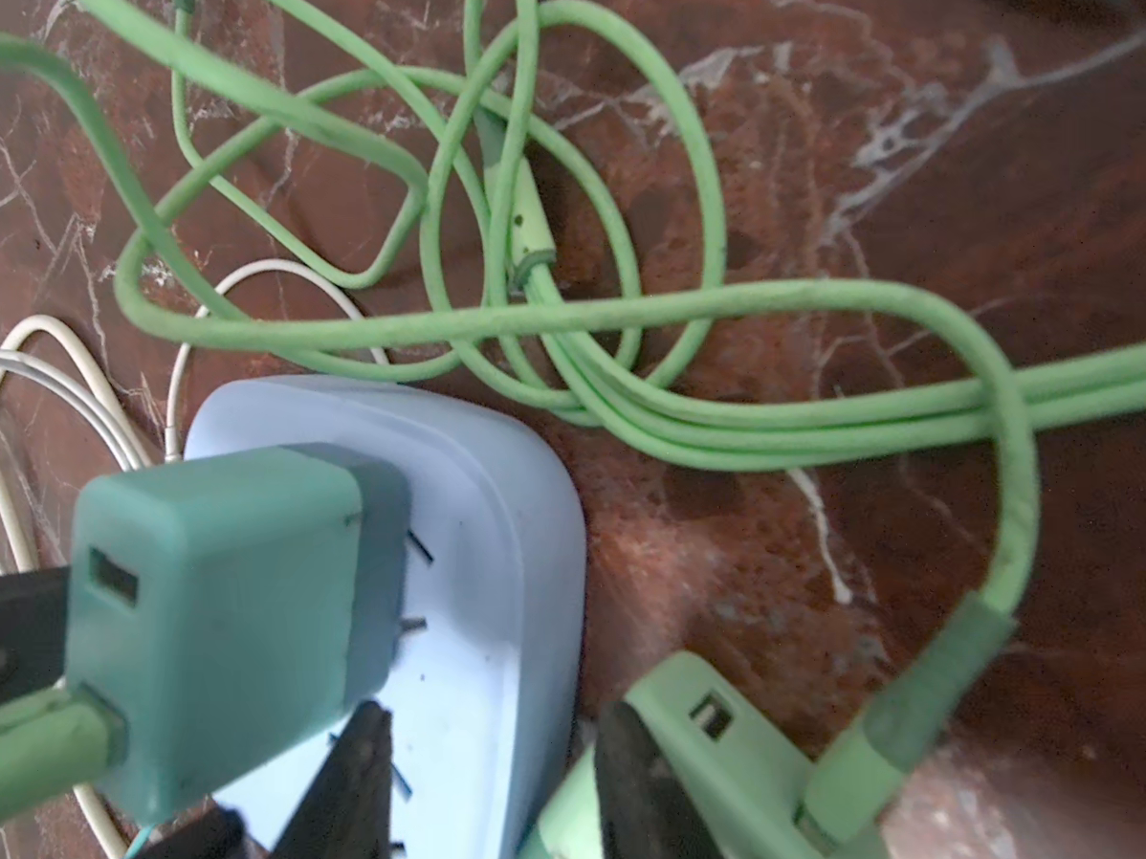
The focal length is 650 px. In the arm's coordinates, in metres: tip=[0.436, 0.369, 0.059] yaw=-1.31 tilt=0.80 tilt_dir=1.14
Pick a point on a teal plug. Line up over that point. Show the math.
Teal plug: at (237, 561)
Spot straight below the gripper: (552, 677)
Gap right in the image ≈ -0.020 m
Gap up in the image ≈ 0.026 m
Image right, in the arm's axes = (cos(yaw), sin(yaw)) = (cos(-1.31), sin(-1.31)) = (0.258, -0.966)
Image up, in the arm's axes = (-sin(yaw), cos(yaw)) = (0.966, 0.258)
Move = gap right * image right + gap up * image up = -0.020 * (0.258, -0.966) + 0.026 * (0.966, 0.258) = (0.020, 0.026) m
Target = tip + move = (0.436, 0.369) + (0.020, 0.026) = (0.456, 0.395) m
Length of the move = sqrt(0.020^2 + 0.026^2) = 0.033 m
Lined up before the move (within 0.02 m)? 0.033 >= 0.02, so no
